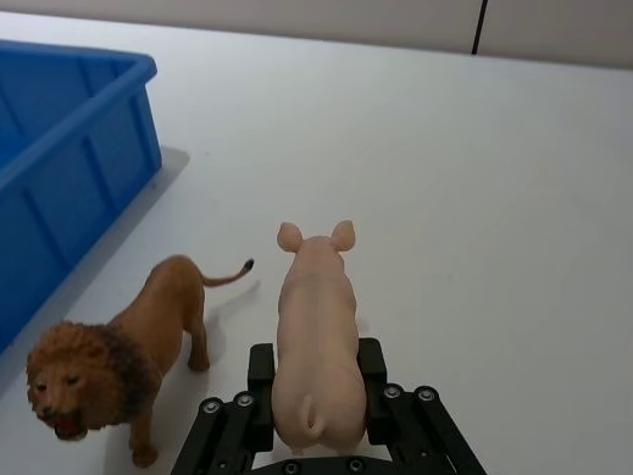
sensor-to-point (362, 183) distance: 31.2 centimetres
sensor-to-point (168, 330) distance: 16.9 centimetres
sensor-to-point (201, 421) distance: 13.8 centimetres
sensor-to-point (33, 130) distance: 33.7 centimetres
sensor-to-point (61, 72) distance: 30.0 centimetres
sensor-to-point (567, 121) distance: 36.2 centimetres
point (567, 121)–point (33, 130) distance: 39.3 centimetres
